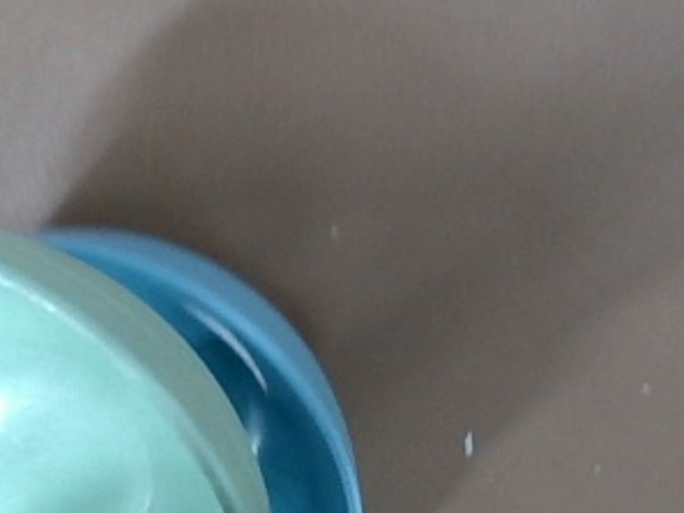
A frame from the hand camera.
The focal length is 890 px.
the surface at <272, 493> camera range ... 21.5 cm.
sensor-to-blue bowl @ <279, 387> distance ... 20.5 cm.
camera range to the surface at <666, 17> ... 19.7 cm.
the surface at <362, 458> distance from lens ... 24.0 cm.
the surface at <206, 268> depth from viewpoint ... 21.8 cm.
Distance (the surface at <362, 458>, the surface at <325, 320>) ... 4.1 cm.
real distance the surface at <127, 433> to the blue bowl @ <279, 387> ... 3.5 cm.
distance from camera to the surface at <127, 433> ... 19.1 cm.
